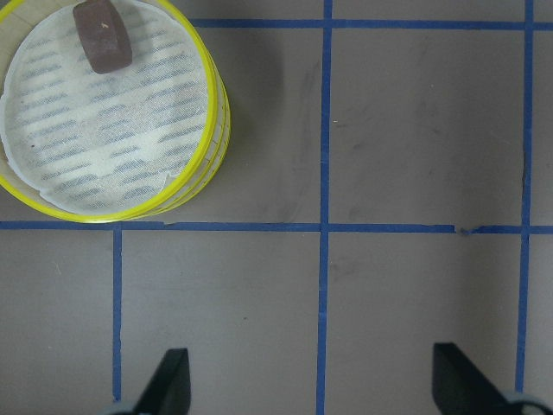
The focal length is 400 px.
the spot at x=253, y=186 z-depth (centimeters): 46.8
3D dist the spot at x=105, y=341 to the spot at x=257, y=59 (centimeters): 37.8
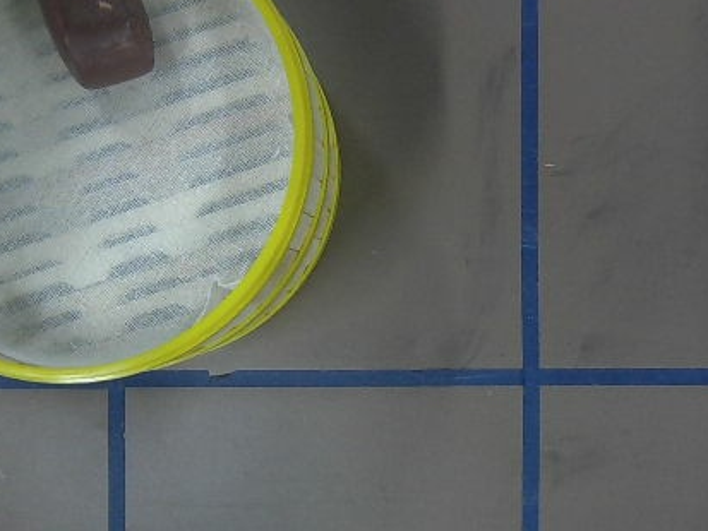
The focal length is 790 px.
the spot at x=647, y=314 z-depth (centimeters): 44.6
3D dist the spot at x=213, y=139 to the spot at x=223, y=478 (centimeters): 20.3
